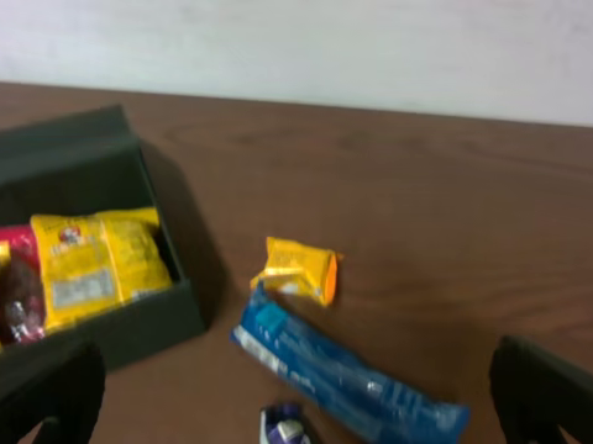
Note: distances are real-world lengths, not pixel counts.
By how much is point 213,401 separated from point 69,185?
0.792ft

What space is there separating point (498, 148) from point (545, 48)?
135 millimetres

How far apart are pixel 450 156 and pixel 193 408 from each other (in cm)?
41.6

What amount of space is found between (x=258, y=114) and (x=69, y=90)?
0.303 m

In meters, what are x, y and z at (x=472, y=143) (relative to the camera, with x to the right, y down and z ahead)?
(0.234, -0.105, 0.533)

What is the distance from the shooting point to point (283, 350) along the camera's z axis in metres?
0.288

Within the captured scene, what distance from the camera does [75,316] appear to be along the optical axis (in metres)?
0.281

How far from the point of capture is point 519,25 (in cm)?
49.0

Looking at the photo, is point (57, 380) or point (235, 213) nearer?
point (57, 380)

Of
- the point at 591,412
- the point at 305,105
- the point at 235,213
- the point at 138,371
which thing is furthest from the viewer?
the point at 305,105

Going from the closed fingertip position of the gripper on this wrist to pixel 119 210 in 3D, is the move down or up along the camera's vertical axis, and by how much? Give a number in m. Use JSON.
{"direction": "up", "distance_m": 0.047}

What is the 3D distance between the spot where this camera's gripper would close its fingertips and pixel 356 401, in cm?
19.7

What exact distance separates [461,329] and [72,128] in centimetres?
53.3

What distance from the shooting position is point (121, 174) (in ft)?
1.288

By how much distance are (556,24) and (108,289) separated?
0.574 metres

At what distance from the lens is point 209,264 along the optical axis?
0.390 m

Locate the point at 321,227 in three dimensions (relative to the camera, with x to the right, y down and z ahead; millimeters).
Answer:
(27, 6, 424)

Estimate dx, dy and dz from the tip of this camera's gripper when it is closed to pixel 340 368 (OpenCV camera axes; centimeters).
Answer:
(3.2, 6.9, 18.7)

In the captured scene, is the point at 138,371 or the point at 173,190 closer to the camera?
the point at 138,371

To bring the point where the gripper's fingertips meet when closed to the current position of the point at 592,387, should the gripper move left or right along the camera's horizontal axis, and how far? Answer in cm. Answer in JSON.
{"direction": "right", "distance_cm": 5.1}

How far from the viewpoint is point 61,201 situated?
385 mm

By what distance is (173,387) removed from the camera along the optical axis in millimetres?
308

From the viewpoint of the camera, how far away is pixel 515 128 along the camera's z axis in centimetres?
56.0

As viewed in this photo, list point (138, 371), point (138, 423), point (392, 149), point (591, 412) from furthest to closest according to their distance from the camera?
point (392, 149) > point (138, 371) > point (138, 423) > point (591, 412)

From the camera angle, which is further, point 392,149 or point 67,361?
point 392,149

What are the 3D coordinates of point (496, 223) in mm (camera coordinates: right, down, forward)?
(215, 2, 432)

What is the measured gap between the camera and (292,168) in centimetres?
49.2
